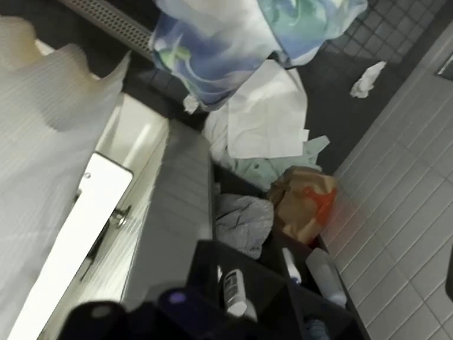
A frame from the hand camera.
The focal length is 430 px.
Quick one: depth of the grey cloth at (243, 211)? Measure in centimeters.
Close to 115.7 cm.

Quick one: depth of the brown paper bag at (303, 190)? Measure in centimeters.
Close to 132.8 cm.

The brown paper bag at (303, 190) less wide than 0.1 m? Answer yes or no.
no

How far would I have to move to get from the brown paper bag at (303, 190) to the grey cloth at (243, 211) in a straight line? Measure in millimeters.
Straight line: 256 mm.

